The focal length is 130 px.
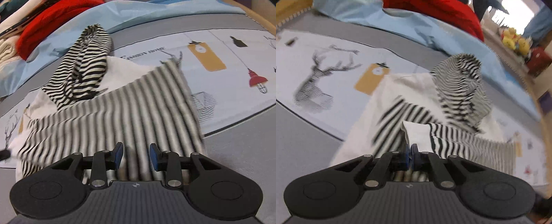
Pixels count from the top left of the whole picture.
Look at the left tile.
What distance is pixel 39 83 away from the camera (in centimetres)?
42.7

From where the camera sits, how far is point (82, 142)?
0.608 ft

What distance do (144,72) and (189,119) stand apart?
14.4 centimetres

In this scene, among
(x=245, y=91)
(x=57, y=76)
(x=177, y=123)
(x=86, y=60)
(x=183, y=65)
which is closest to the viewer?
(x=177, y=123)

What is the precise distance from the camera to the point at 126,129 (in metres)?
0.177

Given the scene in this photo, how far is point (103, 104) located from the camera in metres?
0.211

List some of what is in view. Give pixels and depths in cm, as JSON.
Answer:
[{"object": "printed bedsheet", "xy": [233, 72], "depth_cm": 22.1}]

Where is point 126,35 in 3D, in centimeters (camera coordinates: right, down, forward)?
(-4.0, -28.4, 39.3)

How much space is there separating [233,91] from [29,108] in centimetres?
58.6

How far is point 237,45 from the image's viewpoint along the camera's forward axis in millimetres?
258

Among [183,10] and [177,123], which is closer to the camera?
[177,123]

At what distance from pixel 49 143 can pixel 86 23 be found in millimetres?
504

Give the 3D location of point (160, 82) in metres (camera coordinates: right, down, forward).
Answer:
(0.036, -0.053, 0.200)

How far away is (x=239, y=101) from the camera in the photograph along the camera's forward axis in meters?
0.190

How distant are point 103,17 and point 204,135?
546 millimetres

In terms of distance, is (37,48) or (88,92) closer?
(88,92)

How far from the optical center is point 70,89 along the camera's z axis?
28.7 centimetres

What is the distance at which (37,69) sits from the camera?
49.4 centimetres
